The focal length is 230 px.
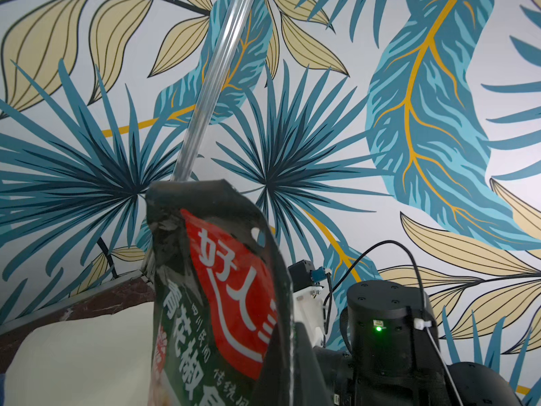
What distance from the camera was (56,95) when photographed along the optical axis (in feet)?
1.331

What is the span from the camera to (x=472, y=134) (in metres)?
0.372

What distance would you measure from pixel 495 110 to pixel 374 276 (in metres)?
0.355

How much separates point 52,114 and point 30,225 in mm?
214

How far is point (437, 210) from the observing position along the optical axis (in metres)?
0.410

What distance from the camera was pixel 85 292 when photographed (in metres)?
0.650

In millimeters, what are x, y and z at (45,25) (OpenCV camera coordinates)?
(-323, -241, 356)

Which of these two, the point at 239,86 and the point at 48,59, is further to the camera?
the point at 239,86

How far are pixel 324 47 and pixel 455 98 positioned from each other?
27.3 centimetres

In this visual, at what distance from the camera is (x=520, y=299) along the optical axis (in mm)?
371

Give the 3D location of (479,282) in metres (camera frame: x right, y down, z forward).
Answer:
(0.391, 0.139, 0.395)

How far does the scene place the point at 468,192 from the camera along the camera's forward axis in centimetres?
38.5

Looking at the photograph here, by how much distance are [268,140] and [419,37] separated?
0.354 metres

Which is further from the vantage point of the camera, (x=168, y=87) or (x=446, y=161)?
(x=168, y=87)

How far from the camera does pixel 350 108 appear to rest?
46.3cm

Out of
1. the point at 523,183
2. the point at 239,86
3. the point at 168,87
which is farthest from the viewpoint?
the point at 239,86

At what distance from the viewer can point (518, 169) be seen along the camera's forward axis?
0.349 m

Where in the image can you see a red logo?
[224, 298]
